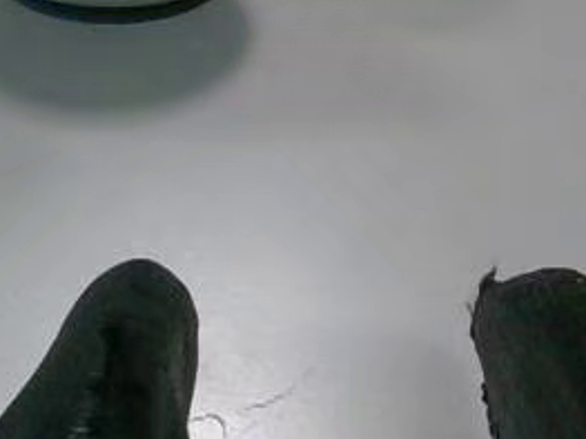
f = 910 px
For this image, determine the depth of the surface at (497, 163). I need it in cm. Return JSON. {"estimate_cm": 23}
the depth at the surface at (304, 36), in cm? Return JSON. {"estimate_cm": 28}
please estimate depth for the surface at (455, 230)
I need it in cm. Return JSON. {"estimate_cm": 21}
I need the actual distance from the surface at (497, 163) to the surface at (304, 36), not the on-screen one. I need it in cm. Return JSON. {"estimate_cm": 8}
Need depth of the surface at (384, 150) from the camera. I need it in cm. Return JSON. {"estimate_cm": 24}
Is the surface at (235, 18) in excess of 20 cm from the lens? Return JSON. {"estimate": true}
